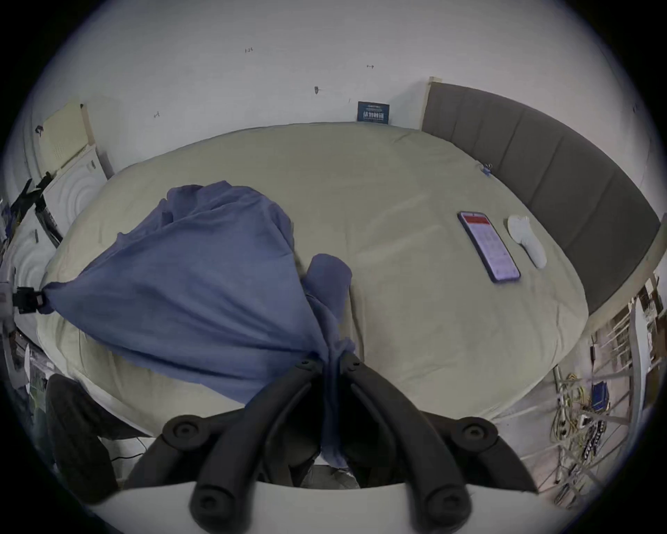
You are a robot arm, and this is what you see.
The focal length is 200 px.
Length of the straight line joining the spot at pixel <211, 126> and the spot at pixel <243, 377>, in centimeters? 124.9
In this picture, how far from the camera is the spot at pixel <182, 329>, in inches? 7.2
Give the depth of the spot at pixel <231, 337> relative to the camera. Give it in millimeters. 184
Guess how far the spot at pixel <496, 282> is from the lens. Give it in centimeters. 24.2
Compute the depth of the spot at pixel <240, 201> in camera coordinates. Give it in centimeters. 28.1
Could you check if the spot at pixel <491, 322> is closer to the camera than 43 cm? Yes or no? yes
